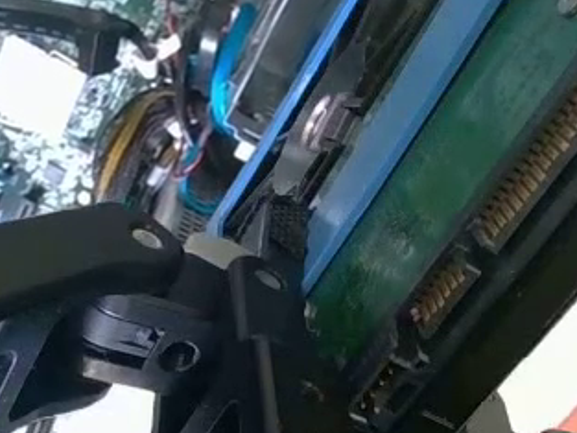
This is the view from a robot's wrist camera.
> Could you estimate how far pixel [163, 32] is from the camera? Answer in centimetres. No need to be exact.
40 centimetres
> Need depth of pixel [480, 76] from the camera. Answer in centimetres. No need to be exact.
11 centimetres
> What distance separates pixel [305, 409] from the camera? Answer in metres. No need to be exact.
0.08 metres
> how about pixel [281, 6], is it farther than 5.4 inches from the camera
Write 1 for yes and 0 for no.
1
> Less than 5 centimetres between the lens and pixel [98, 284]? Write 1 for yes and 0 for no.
0
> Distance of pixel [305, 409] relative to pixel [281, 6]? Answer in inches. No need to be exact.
9 inches
